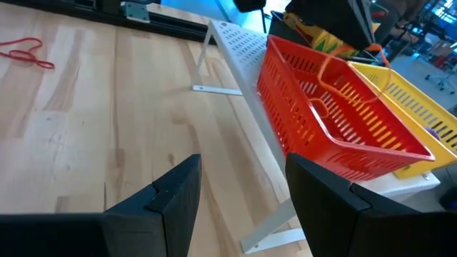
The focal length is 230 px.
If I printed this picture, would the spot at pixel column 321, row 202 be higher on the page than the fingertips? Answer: No
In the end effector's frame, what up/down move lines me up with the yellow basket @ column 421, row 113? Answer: Down by 0.034 m
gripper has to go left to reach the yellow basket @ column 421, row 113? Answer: No
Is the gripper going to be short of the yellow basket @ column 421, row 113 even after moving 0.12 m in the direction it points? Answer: Yes
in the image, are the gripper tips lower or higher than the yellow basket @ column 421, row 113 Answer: Lower
